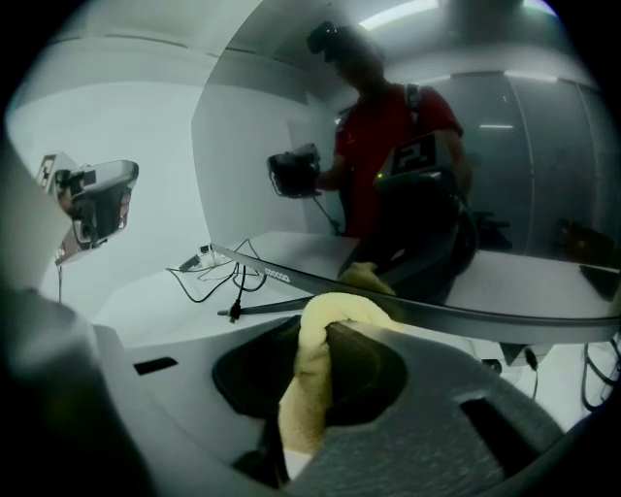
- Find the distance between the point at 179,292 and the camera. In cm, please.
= 38
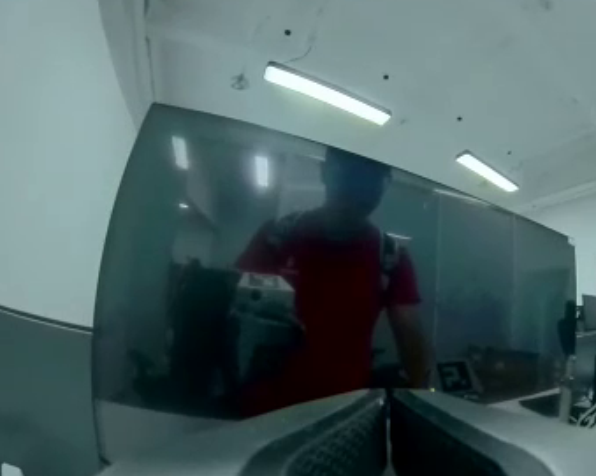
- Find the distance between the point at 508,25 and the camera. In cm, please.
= 150
